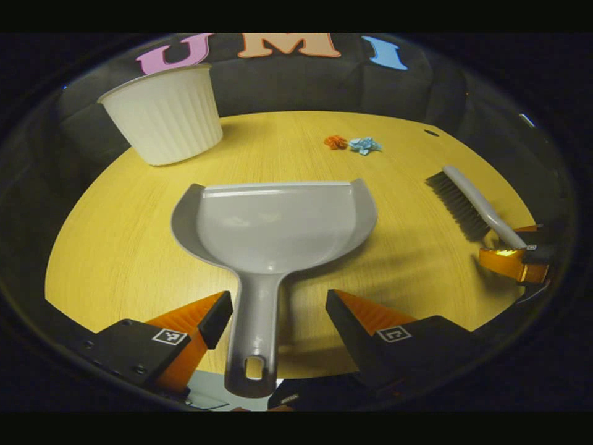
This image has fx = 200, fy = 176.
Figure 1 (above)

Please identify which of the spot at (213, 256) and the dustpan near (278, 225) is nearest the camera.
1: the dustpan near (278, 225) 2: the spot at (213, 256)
2
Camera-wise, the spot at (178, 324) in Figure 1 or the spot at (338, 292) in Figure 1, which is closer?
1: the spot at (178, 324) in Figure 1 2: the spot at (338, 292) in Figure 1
1
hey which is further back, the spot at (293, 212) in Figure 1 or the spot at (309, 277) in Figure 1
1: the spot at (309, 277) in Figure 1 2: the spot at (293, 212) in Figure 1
2
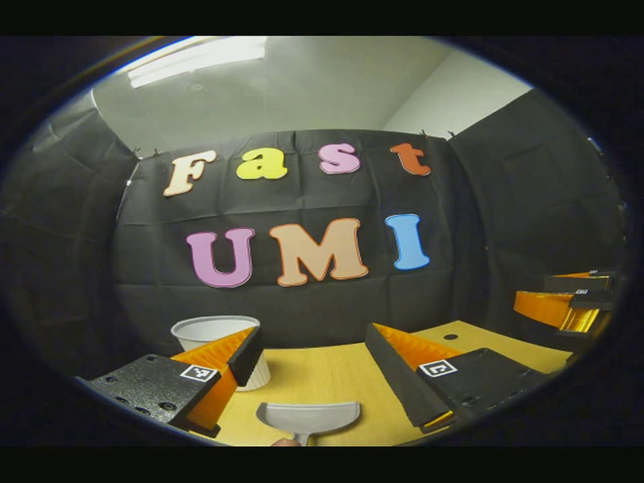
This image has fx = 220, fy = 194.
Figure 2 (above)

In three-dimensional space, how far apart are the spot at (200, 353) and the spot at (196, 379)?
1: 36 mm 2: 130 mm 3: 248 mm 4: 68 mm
1
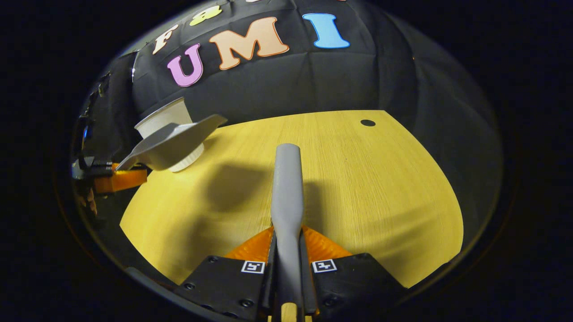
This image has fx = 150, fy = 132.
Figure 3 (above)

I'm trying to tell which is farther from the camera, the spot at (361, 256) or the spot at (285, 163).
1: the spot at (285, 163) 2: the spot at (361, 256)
1
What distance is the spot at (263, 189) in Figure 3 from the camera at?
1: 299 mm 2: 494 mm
1
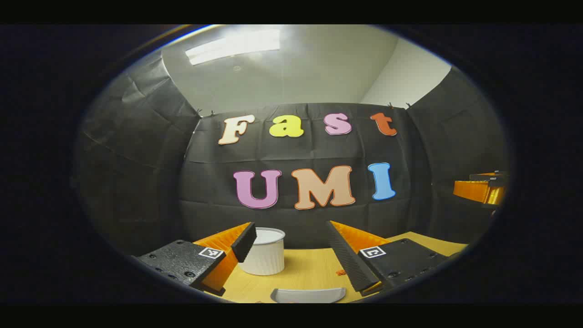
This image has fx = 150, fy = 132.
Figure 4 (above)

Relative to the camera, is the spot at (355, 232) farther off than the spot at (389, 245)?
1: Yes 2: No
1
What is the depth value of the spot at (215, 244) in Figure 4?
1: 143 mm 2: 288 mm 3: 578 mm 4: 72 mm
4
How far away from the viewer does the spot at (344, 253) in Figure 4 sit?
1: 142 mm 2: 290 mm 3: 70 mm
3
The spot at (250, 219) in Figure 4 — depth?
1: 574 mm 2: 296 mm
1
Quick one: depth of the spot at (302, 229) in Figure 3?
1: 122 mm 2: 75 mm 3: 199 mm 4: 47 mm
1
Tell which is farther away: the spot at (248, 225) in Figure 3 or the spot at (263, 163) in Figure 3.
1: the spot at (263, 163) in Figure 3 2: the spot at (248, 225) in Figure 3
1
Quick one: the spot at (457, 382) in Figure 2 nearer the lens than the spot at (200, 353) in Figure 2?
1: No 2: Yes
2
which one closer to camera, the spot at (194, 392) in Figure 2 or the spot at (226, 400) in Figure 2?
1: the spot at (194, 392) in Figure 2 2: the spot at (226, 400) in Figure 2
1
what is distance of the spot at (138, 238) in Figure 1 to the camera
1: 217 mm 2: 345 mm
1
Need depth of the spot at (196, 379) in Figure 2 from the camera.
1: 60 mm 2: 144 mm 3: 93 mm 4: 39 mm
1
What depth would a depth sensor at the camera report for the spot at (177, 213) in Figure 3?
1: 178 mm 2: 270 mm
2
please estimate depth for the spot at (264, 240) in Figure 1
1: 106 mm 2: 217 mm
2
